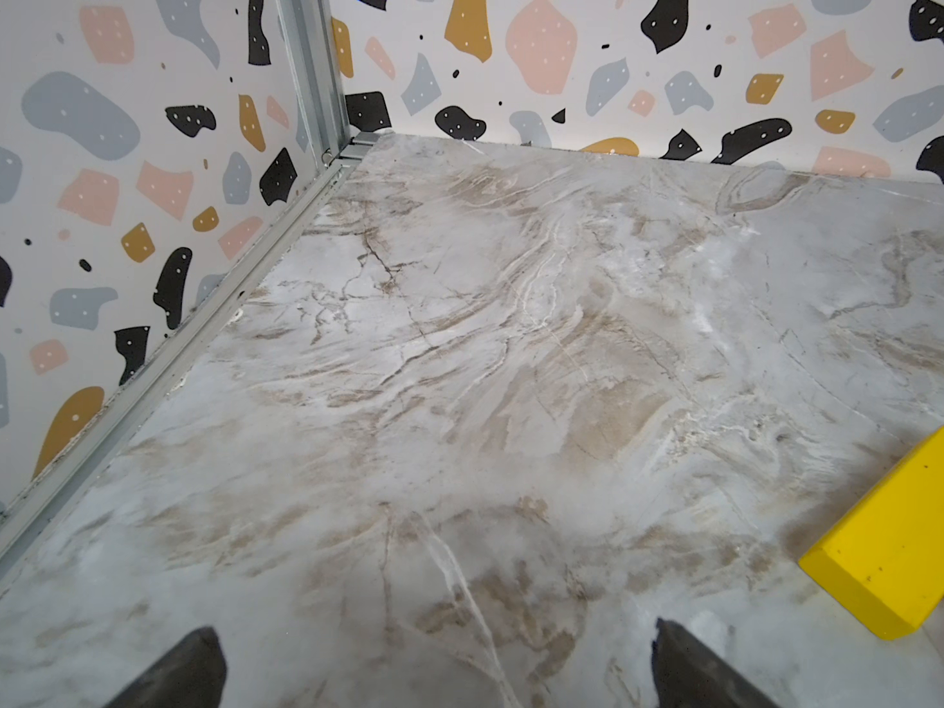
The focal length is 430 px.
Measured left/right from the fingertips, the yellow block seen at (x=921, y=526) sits 17.1cm to the right.
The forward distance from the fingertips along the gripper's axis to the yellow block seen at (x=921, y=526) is 5.5cm.
